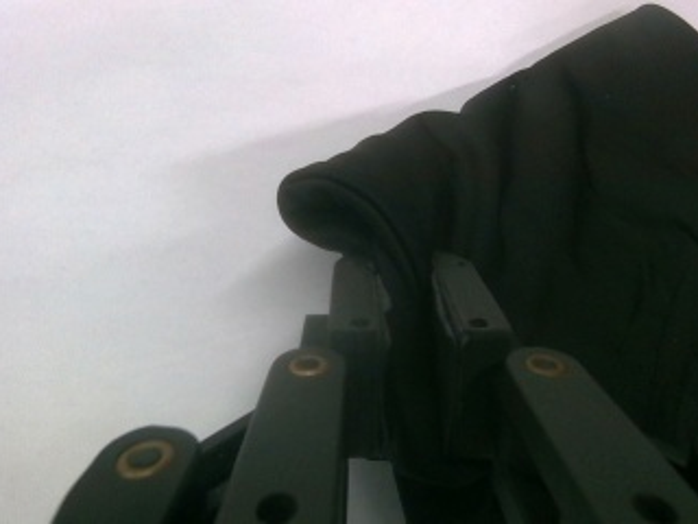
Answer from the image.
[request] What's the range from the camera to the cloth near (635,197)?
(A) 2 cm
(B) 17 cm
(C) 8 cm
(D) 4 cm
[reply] (B) 17 cm
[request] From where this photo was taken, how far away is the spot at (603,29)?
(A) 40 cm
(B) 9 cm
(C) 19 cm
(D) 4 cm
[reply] (C) 19 cm
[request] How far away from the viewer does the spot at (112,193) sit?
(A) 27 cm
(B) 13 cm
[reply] (B) 13 cm
